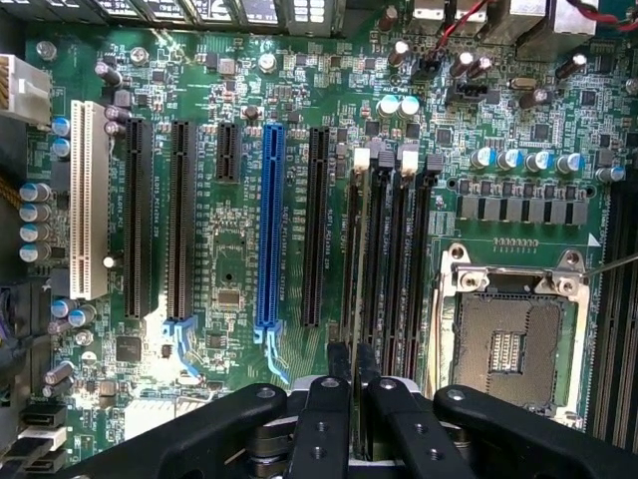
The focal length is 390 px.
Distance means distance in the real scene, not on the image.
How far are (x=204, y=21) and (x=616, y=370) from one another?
0.834ft

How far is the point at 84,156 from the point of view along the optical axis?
0.167 meters

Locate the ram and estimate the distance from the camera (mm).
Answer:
[359,261], 169 mm

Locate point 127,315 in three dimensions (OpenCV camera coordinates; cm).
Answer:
(-8.6, 3.2, 17.5)

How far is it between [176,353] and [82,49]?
14.3 centimetres

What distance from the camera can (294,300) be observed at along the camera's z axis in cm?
18.7

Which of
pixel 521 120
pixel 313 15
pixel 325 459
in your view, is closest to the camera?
pixel 325 459

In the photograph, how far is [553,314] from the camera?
0.186m

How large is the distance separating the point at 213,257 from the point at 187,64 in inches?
3.50

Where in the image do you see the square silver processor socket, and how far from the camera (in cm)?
(508,344), 18.8 cm

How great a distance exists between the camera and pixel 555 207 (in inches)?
7.00

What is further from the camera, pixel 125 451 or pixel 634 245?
pixel 634 245

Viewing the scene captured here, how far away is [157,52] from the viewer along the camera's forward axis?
0.577 feet

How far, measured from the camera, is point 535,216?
0.585 feet

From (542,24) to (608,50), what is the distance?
0.164 feet

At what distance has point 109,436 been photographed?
190 millimetres

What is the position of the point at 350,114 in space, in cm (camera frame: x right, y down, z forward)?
(1.5, -5.9, 18.0)

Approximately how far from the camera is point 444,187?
18.3cm

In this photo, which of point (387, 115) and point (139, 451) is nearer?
point (139, 451)

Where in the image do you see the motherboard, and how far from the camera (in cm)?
(230, 259), 18.4 cm
